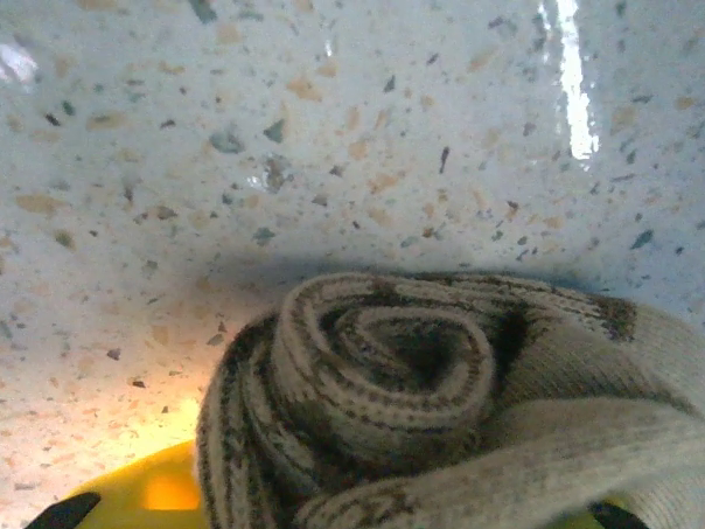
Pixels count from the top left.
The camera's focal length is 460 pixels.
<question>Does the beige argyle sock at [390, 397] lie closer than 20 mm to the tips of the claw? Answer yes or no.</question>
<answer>No</answer>
